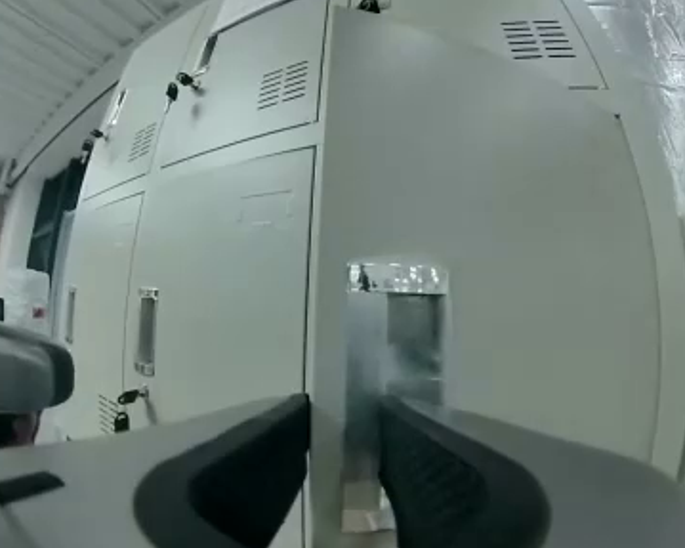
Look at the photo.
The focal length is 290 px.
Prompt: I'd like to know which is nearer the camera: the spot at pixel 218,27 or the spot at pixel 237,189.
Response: The spot at pixel 237,189.

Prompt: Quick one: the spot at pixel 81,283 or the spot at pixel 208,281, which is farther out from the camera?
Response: The spot at pixel 81,283.

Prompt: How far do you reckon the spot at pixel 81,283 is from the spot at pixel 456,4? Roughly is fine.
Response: 72cm.

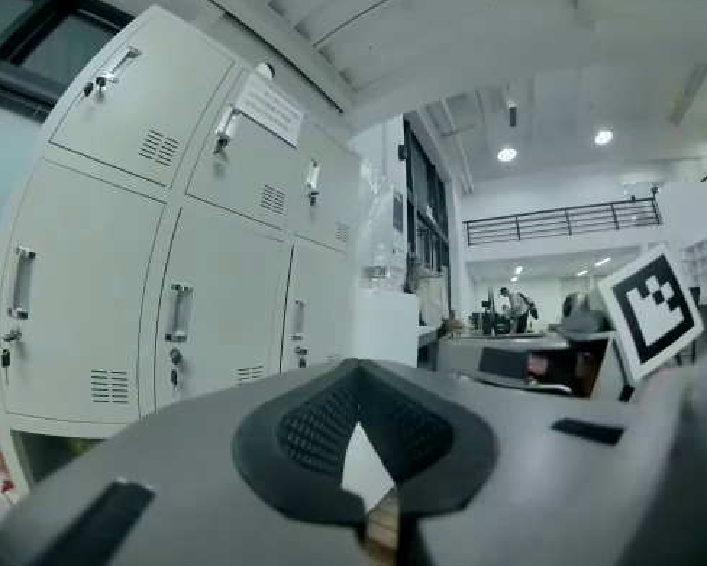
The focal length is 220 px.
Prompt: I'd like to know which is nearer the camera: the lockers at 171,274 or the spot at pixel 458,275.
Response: The lockers at 171,274.

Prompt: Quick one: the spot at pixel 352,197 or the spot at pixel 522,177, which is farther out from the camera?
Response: The spot at pixel 522,177.

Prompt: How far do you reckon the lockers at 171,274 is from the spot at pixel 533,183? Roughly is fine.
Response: 761cm.

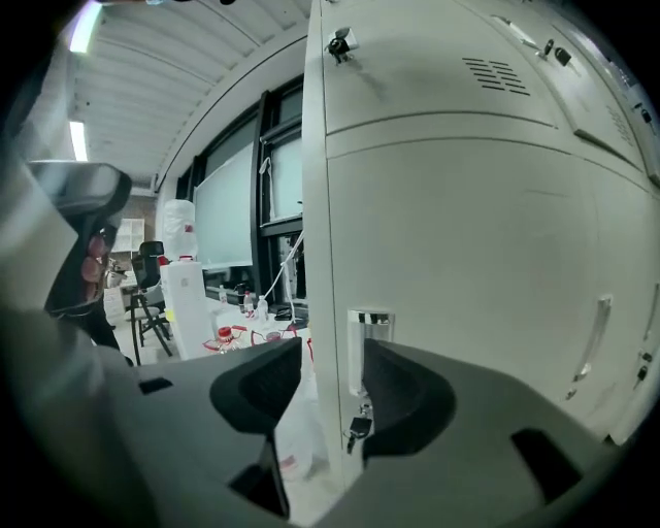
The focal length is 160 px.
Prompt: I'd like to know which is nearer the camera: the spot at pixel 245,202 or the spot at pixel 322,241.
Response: The spot at pixel 322,241.

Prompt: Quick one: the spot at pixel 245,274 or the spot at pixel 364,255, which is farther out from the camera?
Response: The spot at pixel 245,274.

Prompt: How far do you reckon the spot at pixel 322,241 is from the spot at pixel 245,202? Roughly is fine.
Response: 154cm.

